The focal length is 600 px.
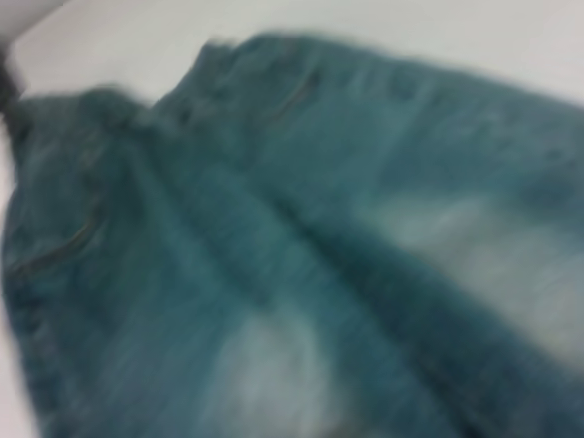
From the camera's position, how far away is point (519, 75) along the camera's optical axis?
41.3 cm

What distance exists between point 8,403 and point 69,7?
0.546m

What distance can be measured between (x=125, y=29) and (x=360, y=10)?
288 mm

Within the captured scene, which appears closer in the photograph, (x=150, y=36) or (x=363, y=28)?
(x=363, y=28)

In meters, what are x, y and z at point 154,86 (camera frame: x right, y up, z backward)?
(-0.132, 0.127, -0.582)

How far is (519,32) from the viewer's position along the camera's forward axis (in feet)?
1.434

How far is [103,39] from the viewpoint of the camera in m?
0.684

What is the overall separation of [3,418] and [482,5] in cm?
45.1

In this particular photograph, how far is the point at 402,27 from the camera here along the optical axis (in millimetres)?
493

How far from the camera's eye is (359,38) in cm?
50.6

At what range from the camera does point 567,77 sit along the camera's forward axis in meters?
0.395

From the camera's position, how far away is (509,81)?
41.5 centimetres

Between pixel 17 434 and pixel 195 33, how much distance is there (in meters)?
0.405

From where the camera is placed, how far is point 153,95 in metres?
0.571

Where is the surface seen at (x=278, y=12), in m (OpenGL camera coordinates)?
(-0.013, 0.197, -0.579)

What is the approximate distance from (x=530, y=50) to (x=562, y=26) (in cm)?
2.9

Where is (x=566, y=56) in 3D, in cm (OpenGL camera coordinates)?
(18.3, 10.8, -40.6)

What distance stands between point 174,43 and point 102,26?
13.9cm

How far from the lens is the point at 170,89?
0.566m
